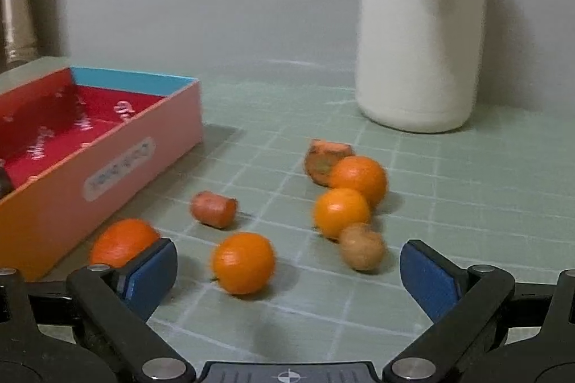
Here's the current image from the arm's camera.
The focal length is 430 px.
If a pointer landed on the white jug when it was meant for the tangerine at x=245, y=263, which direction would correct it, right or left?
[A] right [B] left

[B]

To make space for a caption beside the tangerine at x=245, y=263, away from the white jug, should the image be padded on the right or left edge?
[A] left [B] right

[A]

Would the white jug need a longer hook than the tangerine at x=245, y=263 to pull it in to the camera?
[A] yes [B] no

[A]

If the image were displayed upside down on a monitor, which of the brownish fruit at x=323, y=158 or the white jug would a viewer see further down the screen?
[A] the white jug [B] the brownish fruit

[A]

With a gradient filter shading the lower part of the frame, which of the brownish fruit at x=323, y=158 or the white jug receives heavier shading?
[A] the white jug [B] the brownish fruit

[B]

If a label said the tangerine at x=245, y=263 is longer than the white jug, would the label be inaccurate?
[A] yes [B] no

[A]

